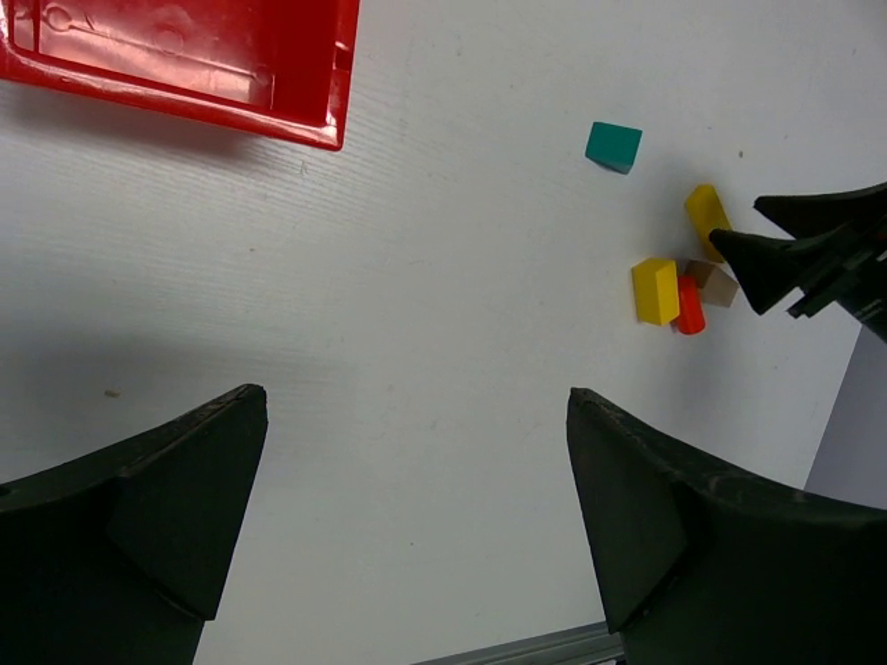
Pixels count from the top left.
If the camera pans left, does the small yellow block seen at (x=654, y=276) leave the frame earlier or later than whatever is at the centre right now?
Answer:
Earlier
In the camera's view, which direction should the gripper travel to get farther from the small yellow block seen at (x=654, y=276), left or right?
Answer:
Left
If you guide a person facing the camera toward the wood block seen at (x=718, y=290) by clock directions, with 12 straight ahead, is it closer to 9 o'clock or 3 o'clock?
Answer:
9 o'clock
